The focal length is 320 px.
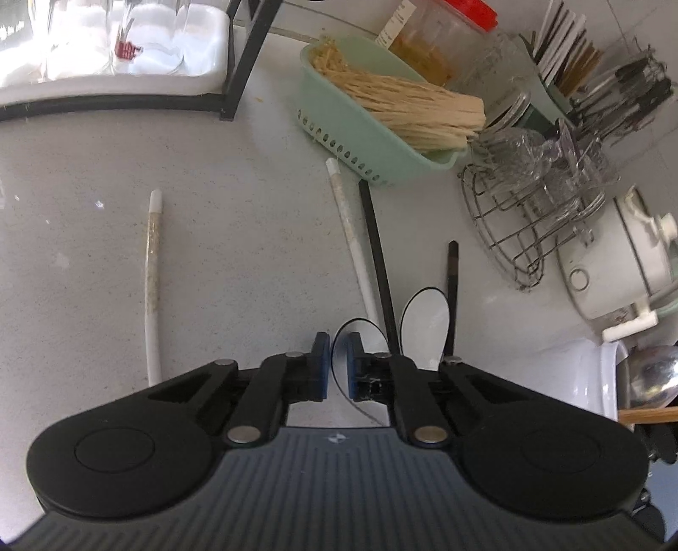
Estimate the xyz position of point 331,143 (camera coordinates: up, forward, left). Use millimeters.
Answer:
(92, 225, 6)

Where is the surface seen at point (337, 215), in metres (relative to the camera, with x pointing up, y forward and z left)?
(0.036, 0.221, 0.001)

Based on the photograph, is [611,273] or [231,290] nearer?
[231,290]

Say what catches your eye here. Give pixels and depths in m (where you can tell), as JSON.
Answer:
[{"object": "white spoon", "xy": [372, 340]}, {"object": "black dish rack", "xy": [237, 85], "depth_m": 0.182}, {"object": "white cooker", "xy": [619, 263]}]

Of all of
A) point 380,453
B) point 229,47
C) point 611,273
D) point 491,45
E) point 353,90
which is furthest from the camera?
point 611,273

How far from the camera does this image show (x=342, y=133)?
208 millimetres

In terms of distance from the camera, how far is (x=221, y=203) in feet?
0.589

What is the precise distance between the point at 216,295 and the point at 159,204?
6.2cm

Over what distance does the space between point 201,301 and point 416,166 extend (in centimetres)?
15.4

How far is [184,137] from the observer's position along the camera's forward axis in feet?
0.597

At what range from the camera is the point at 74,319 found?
113 millimetres

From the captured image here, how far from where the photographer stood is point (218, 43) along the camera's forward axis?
0.204m

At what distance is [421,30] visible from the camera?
0.242m

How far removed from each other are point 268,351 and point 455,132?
19.9 centimetres

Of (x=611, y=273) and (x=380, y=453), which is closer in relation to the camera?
(x=380, y=453)

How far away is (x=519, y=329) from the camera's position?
28.6cm

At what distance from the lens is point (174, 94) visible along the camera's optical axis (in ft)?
0.569

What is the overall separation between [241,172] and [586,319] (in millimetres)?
549
